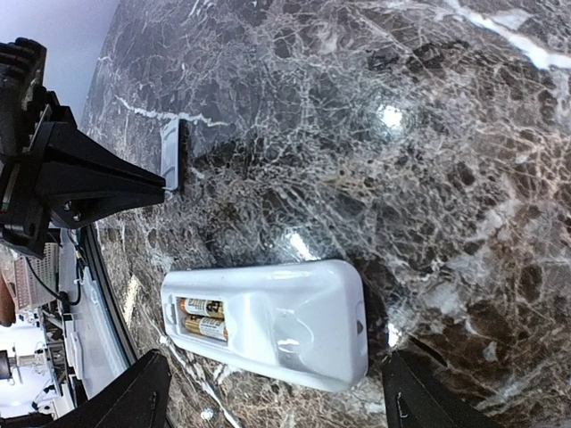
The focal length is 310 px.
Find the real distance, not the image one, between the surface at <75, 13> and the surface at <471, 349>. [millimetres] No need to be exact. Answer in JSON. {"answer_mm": 731}
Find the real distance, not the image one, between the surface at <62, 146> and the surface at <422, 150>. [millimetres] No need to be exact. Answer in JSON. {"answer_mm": 180}
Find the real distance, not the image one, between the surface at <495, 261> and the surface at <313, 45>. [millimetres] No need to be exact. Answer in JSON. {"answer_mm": 114}
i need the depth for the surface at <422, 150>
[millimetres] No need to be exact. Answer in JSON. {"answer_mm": 92}
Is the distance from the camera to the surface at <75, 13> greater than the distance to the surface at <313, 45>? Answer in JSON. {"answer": true}
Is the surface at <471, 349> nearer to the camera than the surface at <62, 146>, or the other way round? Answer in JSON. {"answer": "surface at <471, 349>"}
